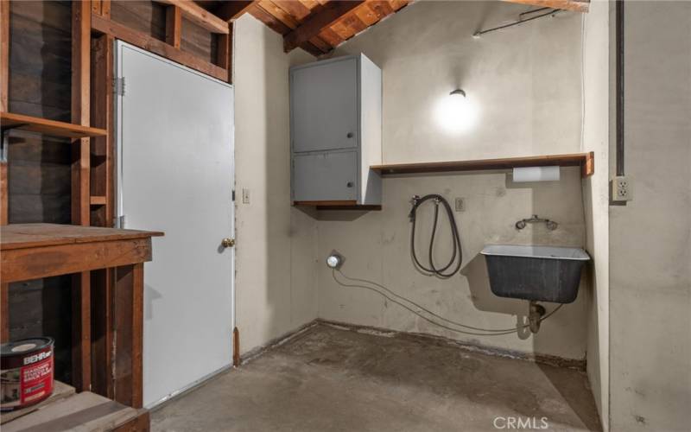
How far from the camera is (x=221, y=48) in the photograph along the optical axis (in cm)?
266

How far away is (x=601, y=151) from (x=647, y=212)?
1.42ft

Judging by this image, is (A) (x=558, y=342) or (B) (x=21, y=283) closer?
(B) (x=21, y=283)

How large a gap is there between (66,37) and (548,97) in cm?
305

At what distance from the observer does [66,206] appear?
1.84 meters

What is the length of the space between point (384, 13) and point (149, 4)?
78.6 inches

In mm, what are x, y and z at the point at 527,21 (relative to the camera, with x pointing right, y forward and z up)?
(1396, 2900, 1495)

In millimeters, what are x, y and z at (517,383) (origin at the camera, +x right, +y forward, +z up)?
(1150, 2521, -1115)

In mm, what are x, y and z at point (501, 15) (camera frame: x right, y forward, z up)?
(1237, 2998, 1587)

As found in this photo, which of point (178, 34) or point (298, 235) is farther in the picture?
point (298, 235)

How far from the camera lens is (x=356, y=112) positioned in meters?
3.04

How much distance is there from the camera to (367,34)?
3.54 meters

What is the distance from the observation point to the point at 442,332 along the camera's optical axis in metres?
3.26

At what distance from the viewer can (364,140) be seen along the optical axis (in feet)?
10.2

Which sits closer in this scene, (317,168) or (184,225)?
(184,225)

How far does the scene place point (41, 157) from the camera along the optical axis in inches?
68.7

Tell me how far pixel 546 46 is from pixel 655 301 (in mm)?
2033

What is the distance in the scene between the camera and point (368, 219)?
11.6 ft

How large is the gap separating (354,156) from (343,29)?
4.10 feet

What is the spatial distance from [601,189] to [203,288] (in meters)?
2.37

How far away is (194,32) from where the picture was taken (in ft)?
8.12

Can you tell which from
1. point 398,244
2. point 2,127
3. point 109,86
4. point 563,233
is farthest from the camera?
point 398,244

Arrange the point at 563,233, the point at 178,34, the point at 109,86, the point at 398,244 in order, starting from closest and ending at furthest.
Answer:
the point at 109,86
the point at 178,34
the point at 563,233
the point at 398,244
